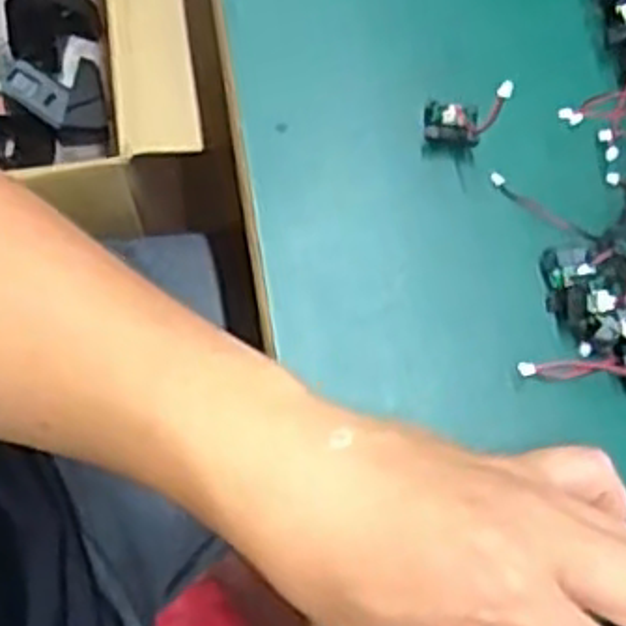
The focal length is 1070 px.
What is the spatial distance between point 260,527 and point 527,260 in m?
0.149

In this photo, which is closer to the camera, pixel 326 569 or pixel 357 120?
pixel 326 569

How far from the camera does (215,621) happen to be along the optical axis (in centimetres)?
104.6

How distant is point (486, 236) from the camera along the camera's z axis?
16.40 inches

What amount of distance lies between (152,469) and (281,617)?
29.75 inches

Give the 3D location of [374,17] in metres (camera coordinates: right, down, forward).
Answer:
(0.026, -0.123, 0.434)

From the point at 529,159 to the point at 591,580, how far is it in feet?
0.540

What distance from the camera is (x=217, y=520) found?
0.353m

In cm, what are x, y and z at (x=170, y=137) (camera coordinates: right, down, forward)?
(-7.7, -9.5, 56.8)

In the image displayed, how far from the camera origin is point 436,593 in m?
0.324

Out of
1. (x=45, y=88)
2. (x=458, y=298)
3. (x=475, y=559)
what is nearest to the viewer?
(x=475, y=559)

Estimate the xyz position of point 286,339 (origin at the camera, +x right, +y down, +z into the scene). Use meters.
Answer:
(-0.010, 0.010, 0.407)

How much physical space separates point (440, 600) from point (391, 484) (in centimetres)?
3.8

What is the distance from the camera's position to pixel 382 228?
0.421 meters

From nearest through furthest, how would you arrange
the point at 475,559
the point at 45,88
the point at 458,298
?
the point at 475,559, the point at 458,298, the point at 45,88

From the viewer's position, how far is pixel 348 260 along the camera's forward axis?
0.417m

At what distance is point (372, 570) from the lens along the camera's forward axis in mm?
329

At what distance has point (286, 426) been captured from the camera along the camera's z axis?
1.169 ft

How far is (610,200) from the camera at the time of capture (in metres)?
0.415

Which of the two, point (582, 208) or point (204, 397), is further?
point (582, 208)

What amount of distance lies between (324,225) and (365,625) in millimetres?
154

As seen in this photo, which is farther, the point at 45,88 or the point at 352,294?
the point at 45,88
